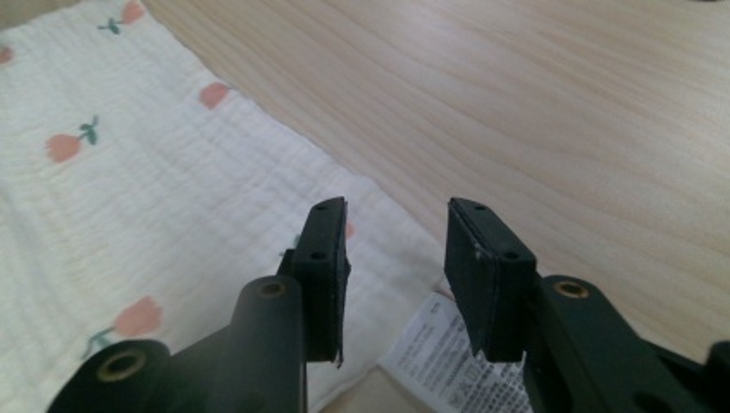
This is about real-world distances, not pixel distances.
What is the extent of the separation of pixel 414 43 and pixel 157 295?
16.6 cm

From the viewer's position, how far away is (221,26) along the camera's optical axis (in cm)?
21.3

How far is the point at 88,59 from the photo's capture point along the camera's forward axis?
0.21m

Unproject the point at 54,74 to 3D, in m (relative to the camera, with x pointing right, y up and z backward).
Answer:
(-0.171, 0.072, -0.204)

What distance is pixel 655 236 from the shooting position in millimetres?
136

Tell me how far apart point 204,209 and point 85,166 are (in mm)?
67

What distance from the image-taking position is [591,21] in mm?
192

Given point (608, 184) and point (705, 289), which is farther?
point (608, 184)

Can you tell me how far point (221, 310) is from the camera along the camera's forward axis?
13.5 centimetres

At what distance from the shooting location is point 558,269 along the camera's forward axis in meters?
0.13

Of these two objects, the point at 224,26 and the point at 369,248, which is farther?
the point at 224,26

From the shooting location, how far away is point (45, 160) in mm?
174

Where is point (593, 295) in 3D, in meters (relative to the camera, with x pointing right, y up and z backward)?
(0.040, -0.015, -0.065)

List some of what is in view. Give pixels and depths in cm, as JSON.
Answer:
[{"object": "white care label", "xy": [439, 353], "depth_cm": 12.2}, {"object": "cloth", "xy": [129, 198], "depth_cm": 16.1}]

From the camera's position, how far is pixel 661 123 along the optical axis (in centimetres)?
15.9

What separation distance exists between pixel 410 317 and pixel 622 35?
0.580ft

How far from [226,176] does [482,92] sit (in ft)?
0.40

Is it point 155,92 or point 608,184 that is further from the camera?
point 155,92
